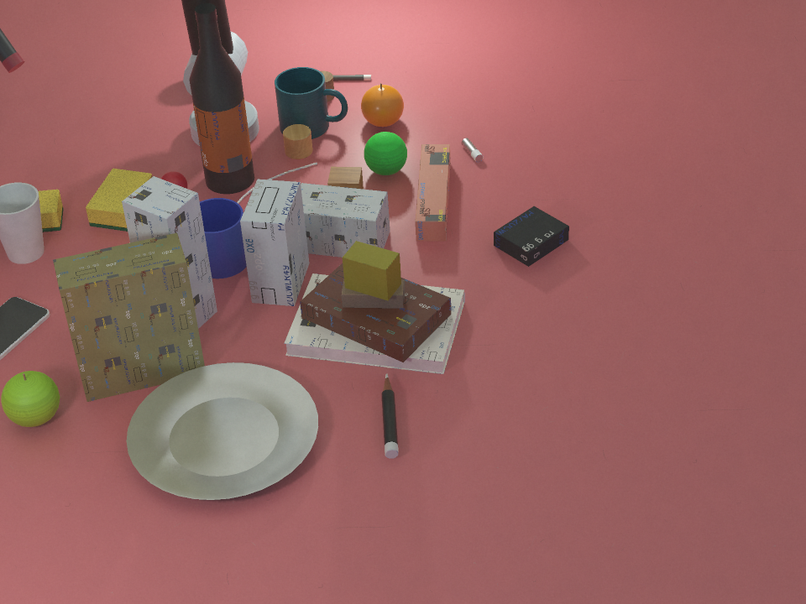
I want to know how far the box at <531, 236> is from the camera.
roughly 225 centimetres

How far is the cup at <21, 222> from point <300, 321>?
roughly 44 centimetres

What distance separates the bottle at <220, 111> from the box at <531, 236>?
roughly 49 centimetres

Find the distance between the cylinder at <297, 141> and point <119, 237>.
roughly 32 centimetres

Is the cylinder at <297, 141> less than 400 centimetres out from the lens?
yes

